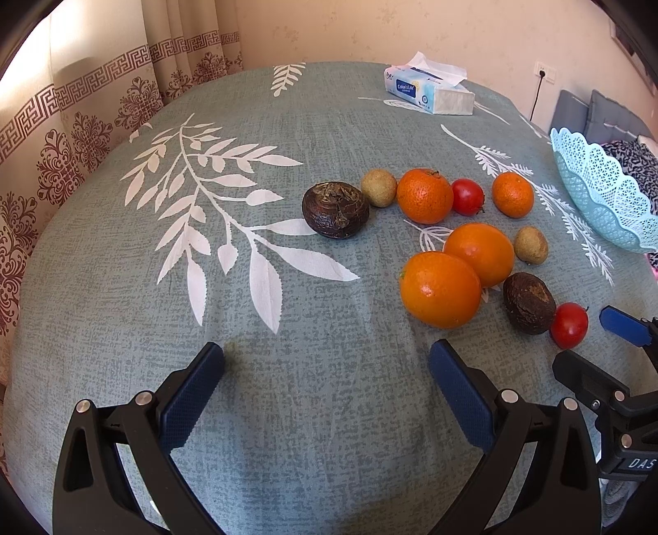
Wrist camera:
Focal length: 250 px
| distance camera to point (149, 164) | 217 mm. |
| point (149, 164) ↔ point (388, 192) distance | 258 mm. |
| additional distance point (388, 192) beyond point (513, 363) | 55 mm. |
| point (159, 85) distance to camera | 366 mm. |
| camera depth of point (510, 445) | 40 mm. |
| point (422, 464) observed depth | 78 mm. |
| lens-to-point (520, 300) distance | 104 mm. |
| estimated 3D distance, point (422, 464) to point (510, 445) | 53 mm. |
